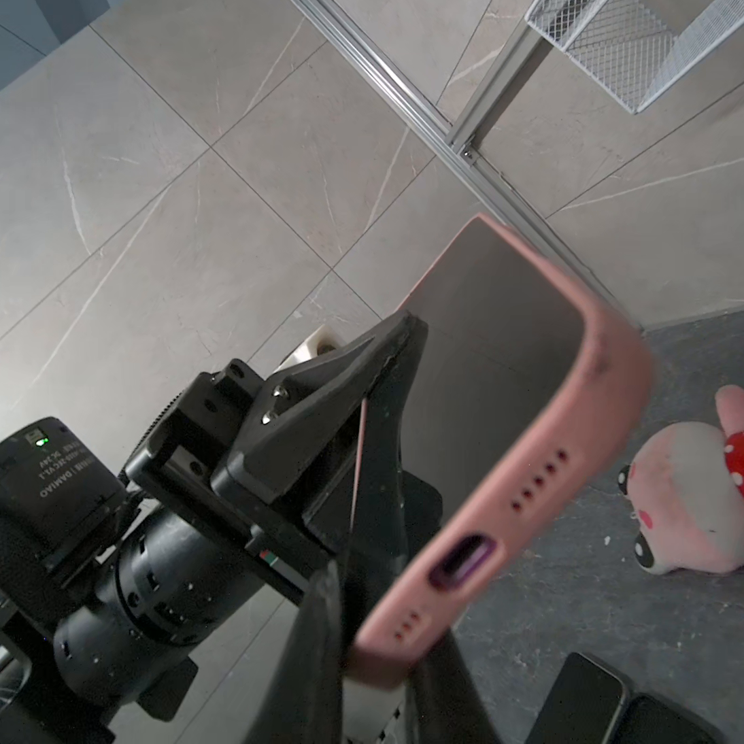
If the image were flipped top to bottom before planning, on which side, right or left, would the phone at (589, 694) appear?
Right

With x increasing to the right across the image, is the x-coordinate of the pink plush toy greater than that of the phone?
Yes

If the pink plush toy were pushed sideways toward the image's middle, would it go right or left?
Left

